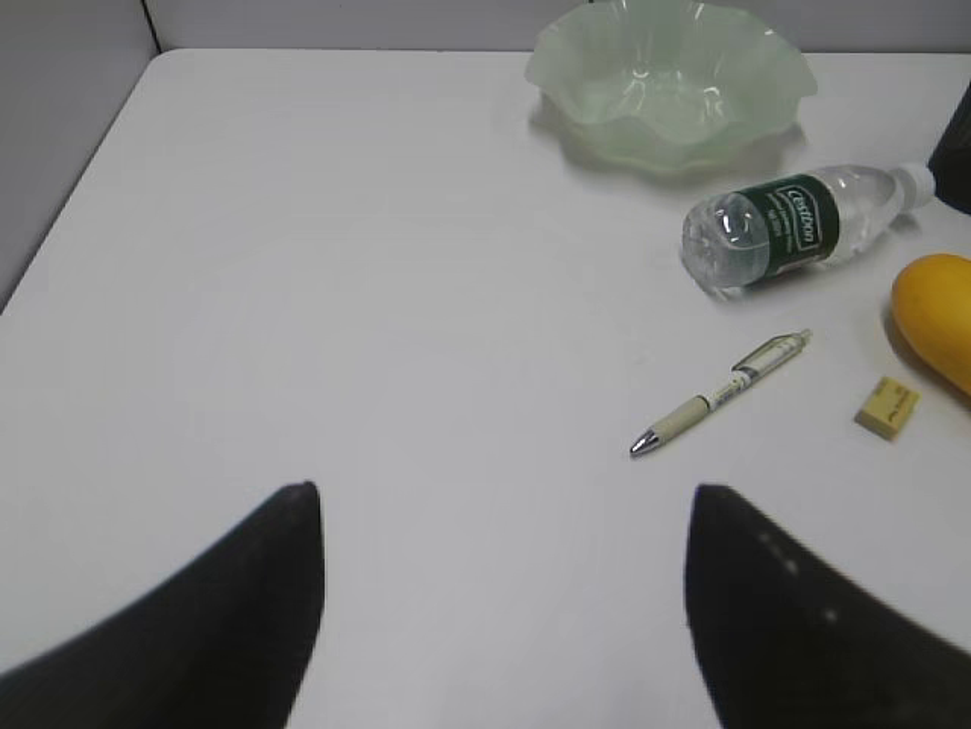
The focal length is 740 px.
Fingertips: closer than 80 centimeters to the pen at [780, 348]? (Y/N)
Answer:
Y.
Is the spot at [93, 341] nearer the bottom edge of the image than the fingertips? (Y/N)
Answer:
N.
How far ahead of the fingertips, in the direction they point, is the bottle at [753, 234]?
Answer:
345 millimeters.
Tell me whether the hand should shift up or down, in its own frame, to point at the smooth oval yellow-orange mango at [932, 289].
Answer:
Move the gripper down.
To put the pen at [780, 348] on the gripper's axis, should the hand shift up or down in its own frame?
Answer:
For pointing at the pen at [780, 348], the required vertical shift in the end effector's frame is down.
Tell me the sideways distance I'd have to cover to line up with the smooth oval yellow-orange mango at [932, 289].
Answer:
Looks like 250 millimeters to the right.
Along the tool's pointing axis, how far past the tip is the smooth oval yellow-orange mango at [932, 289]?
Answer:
311 millimeters from the fingertips.
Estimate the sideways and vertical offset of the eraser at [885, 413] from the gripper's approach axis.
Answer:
Move 214 millimeters to the right and 114 millimeters down.
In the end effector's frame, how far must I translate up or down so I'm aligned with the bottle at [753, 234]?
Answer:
Move the gripper 32 millimeters down.
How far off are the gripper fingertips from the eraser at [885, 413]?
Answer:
Looks like 361 millimeters.
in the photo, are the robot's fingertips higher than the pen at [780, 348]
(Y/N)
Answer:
N.
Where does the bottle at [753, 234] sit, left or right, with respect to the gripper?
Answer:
I'd say right.
